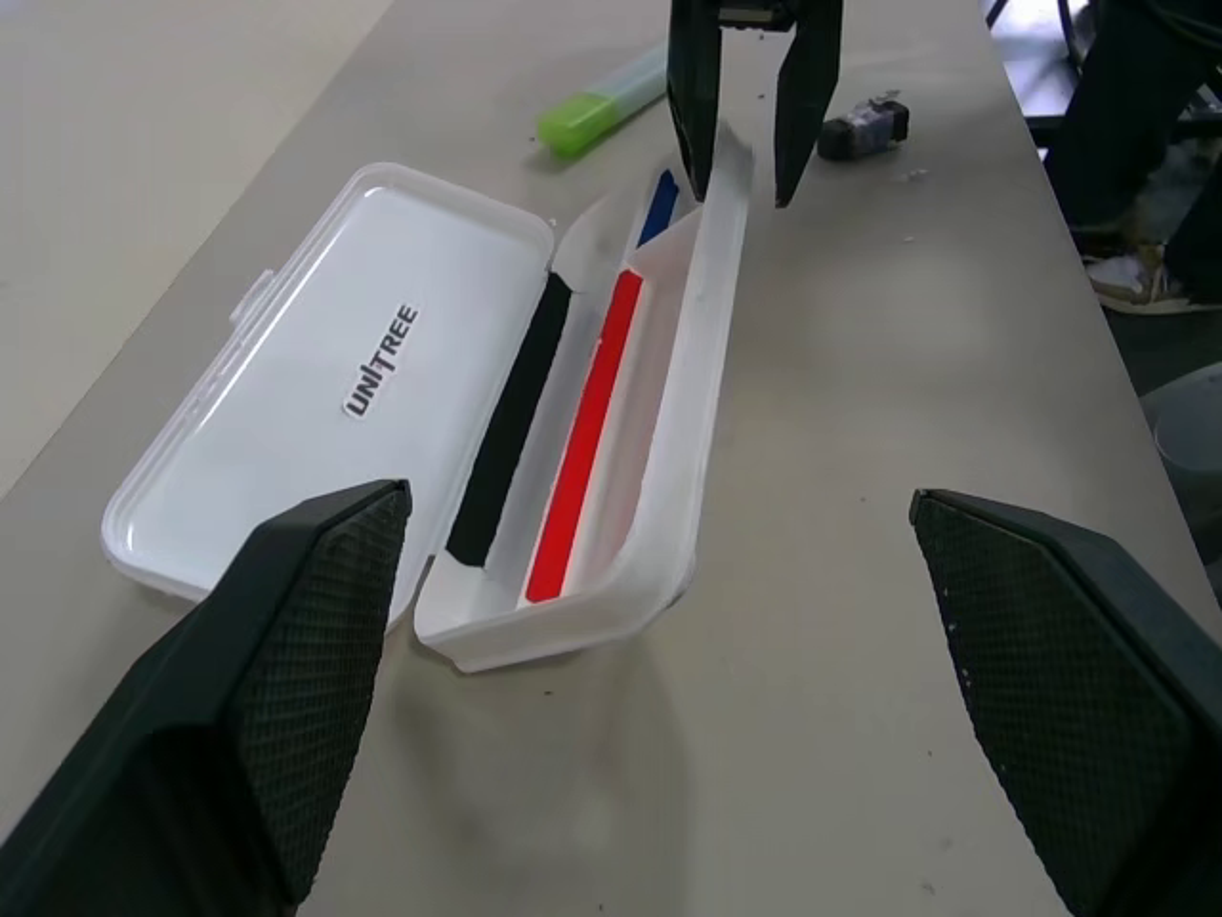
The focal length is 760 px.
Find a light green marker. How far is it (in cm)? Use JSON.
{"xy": [608, 100], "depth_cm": 38.3}
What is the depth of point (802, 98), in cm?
23.6
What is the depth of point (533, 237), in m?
0.298
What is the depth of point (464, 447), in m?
0.234
